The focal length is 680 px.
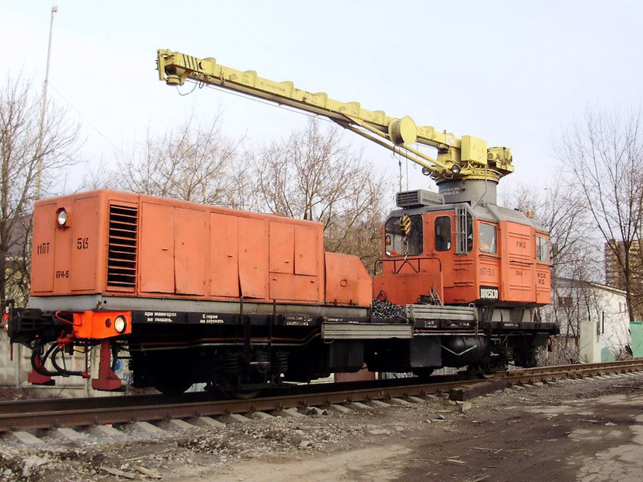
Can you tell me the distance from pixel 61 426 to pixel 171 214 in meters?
3.16

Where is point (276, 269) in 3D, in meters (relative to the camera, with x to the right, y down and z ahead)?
(-0.71, 0.46, 10.78)

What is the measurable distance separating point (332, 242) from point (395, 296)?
9.28 metres

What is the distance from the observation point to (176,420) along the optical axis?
28.0 feet

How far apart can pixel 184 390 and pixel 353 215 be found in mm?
14170

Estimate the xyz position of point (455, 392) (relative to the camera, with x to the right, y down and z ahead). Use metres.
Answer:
(2.33, 2.63, 11.75)

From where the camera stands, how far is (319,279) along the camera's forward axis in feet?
37.6

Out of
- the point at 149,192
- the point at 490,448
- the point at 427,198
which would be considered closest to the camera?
the point at 490,448

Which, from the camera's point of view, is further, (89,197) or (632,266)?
(632,266)

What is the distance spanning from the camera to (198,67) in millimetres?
10997

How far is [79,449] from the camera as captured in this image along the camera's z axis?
682 centimetres

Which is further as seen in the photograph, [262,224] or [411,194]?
[411,194]

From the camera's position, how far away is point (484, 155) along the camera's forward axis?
51.3ft

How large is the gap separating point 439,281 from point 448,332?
1.30 meters

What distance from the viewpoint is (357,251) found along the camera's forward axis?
2414 cm

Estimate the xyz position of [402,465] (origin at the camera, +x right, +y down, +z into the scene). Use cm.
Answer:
(82, 228, 685)

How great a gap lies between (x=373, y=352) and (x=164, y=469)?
6.80 meters

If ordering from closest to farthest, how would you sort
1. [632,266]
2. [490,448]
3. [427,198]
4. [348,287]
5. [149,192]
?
[490,448], [348,287], [427,198], [149,192], [632,266]

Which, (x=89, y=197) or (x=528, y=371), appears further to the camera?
(x=528, y=371)

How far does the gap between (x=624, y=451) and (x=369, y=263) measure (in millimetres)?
17129

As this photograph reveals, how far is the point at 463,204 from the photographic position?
1373 centimetres

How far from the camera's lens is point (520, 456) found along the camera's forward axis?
7160 millimetres

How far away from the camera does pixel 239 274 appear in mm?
10185
